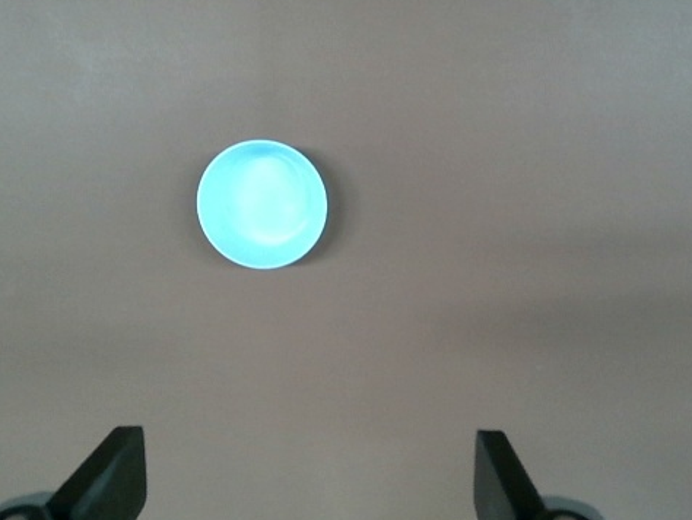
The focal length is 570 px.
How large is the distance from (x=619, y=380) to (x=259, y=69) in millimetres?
488

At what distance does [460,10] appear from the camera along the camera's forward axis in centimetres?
51.6

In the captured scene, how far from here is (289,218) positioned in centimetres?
55.9

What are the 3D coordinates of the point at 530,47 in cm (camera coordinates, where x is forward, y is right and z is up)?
(52.2, 17.5, 20.1)

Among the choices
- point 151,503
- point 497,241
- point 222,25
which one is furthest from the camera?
point 151,503

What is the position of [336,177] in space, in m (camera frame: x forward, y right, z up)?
(0.555, -0.009, 0.081)

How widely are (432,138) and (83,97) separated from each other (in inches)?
13.44

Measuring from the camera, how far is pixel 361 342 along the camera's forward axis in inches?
23.37

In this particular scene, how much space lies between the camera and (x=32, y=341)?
603mm

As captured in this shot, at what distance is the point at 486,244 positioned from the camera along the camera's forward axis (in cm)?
56.7

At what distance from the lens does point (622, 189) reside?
0.55 metres

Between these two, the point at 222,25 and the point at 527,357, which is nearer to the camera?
the point at 222,25

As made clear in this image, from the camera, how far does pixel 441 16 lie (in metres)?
0.52

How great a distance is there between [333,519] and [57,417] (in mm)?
324

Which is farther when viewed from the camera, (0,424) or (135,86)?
(0,424)

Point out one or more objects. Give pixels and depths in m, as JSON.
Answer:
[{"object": "blue bowl", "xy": [263, 203], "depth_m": 0.558}]

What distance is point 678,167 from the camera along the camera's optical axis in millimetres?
544

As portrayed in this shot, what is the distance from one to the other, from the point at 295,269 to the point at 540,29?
331 millimetres
